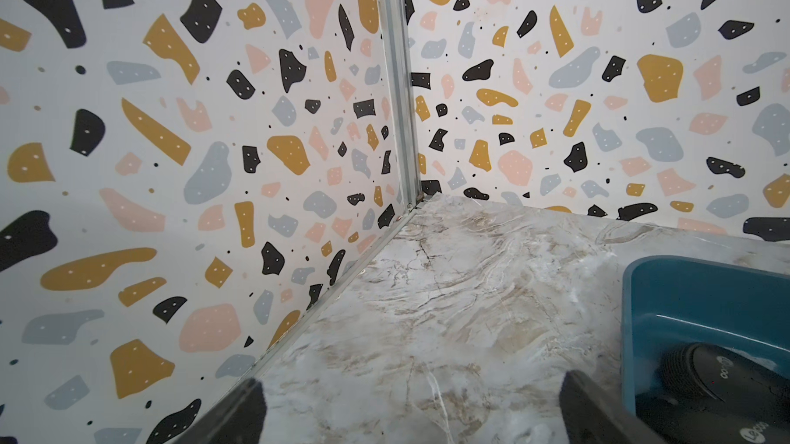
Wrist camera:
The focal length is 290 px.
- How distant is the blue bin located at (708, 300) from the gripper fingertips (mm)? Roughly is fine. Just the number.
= 317
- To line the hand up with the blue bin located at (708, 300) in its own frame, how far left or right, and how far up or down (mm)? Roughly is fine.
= 269 right / 86 down
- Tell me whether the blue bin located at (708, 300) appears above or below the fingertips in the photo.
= above
